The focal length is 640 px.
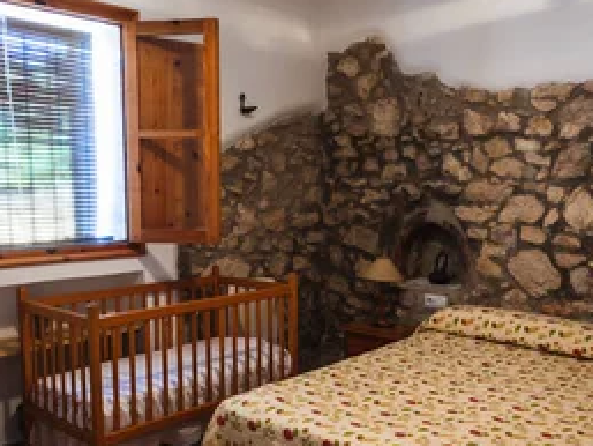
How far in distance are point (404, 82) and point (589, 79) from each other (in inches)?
42.5

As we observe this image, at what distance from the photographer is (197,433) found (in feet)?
9.70

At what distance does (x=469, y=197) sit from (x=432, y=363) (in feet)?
4.13

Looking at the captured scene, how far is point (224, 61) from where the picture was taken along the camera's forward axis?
12.7 ft

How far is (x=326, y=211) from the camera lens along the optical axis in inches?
174

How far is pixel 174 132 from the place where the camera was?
10.9 feet

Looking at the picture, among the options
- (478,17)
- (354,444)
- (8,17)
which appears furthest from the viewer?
(478,17)

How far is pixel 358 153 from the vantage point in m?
4.25

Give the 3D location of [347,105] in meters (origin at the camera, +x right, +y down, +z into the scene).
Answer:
(0.33, -0.75, 4.29)

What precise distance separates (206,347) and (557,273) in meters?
1.88

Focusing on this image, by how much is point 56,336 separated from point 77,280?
68 centimetres

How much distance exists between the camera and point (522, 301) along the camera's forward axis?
11.6 feet

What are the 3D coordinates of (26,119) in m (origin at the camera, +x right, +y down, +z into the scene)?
(-1.31, -0.49, 3.15)

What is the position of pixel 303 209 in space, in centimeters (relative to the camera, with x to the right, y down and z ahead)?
(4, -8, 431)

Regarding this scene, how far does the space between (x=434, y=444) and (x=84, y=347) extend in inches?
74.0

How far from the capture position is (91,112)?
11.2 feet

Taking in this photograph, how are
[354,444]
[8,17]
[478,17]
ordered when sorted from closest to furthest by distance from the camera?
[354,444]
[8,17]
[478,17]

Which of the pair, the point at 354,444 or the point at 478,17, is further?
the point at 478,17

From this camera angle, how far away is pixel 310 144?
4363 mm

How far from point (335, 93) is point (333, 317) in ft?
4.92

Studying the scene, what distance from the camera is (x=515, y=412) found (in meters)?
2.20

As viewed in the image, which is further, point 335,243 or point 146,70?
point 335,243

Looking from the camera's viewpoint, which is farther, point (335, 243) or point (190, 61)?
point (335, 243)
